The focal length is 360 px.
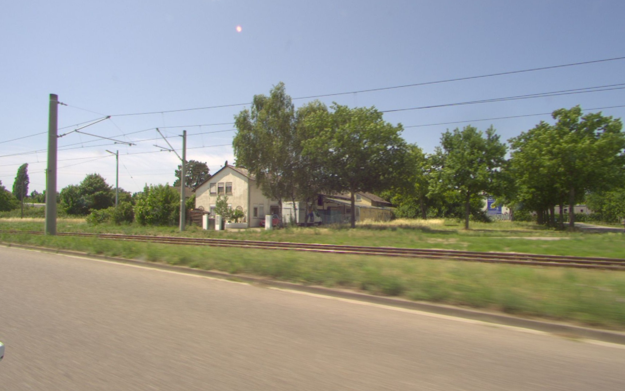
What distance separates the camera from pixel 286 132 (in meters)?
31.4

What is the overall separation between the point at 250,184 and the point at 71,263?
108ft

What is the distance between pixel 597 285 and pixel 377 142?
898 inches

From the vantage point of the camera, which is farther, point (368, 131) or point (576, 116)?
point (576, 116)

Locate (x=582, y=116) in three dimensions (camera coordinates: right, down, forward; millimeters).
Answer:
(26797, -7573, 34992)

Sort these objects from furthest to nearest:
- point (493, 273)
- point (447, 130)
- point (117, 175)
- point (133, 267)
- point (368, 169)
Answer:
point (117, 175)
point (447, 130)
point (368, 169)
point (133, 267)
point (493, 273)

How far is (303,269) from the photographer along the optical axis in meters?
6.97

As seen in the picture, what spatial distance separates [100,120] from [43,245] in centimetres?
1035

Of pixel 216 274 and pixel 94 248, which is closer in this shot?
pixel 216 274

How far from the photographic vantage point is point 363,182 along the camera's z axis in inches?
1268

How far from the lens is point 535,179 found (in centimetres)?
3950

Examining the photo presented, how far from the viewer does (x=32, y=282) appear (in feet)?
23.6

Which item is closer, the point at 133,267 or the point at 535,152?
the point at 133,267

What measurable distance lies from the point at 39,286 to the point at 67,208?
86.1m

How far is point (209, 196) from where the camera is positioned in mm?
44746

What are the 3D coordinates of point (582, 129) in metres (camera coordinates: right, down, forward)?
(27.32, -6.36, 35.62)

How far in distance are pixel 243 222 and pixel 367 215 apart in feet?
76.2

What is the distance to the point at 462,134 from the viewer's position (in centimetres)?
3657

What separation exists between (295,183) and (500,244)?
1875cm

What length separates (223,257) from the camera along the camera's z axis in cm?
879

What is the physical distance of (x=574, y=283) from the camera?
241 inches

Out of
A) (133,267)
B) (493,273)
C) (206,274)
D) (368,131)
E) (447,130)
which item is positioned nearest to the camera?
(493,273)

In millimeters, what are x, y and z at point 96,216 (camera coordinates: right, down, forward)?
(-23803, 2271, 40006)
